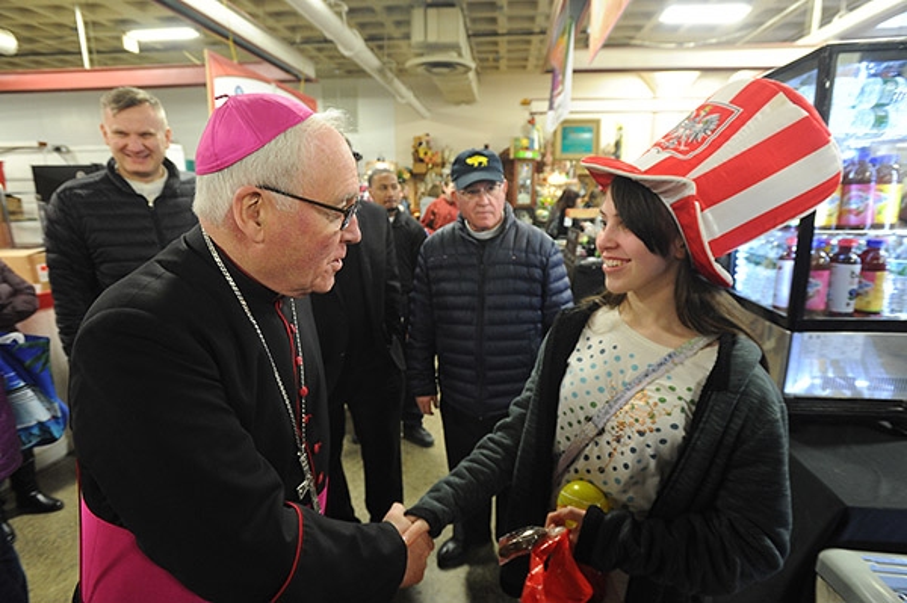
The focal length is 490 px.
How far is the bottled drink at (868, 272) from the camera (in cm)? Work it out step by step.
Endpoints: (876, 238), (868, 314)
Real size ≈ 28.8 cm
Size in the image = √((876 - 868)² + (314 - 238)²) = 76 px
Depth = focal length × real size / size in the image = 490 × 28.8 / 76 = 185.7 cm
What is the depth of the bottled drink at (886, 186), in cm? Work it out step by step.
Endpoints: (891, 153), (886, 228)
Real size ≈ 28.6 cm
Size in the image = √((891 - 886)² + (228 - 153)²) = 75 px
Depth = focal length × real size / size in the image = 490 × 28.6 / 75 = 186.9 cm
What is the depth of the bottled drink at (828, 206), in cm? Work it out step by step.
Endpoints: (841, 184), (835, 227)
Real size ≈ 16.8 cm
Size in the image = √((841 - 835)² + (227 - 184)²) = 43 px
Depth = focal length × real size / size in the image = 490 × 16.8 / 43 = 191.4 cm
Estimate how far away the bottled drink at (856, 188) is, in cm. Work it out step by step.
Endpoints: (862, 147), (853, 229)
Real size ≈ 31.7 cm
Size in the image = √((862 - 853)² + (229 - 147)²) = 82 px
Depth = focal length × real size / size in the image = 490 × 31.7 / 82 = 189.4 cm
